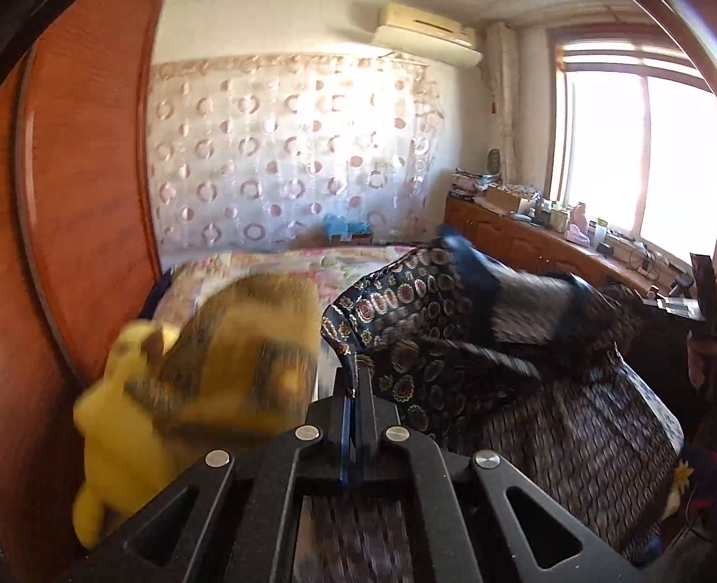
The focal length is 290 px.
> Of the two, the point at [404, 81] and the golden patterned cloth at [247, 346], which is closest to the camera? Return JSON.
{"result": "golden patterned cloth at [247, 346]"}
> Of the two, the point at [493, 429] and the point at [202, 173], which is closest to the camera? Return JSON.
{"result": "point at [493, 429]"}
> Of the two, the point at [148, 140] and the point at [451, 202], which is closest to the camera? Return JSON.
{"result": "point at [148, 140]"}
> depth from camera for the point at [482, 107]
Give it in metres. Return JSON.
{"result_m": 1.99}
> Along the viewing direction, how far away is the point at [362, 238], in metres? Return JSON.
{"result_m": 2.04}
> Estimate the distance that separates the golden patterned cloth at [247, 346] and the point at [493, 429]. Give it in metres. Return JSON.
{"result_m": 0.24}
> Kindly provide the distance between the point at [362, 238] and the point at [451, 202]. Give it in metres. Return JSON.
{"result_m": 0.85}
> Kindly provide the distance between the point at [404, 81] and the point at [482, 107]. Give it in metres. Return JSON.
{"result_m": 0.78}
